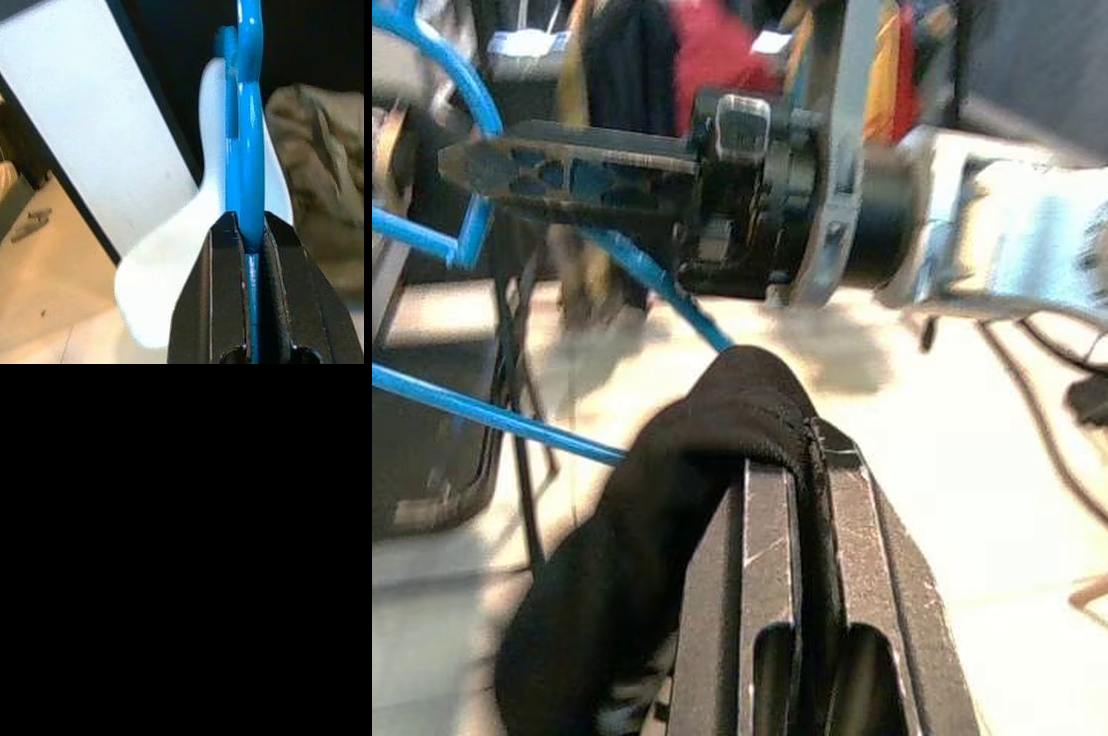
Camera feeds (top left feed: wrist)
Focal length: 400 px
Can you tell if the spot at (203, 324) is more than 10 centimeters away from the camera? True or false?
false

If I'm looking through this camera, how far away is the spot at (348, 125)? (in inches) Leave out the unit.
37.8

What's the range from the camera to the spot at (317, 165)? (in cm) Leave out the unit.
101.3

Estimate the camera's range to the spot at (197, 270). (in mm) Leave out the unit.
83

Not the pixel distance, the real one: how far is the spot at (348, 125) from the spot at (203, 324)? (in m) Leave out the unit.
0.994

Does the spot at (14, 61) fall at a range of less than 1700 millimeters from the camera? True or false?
true

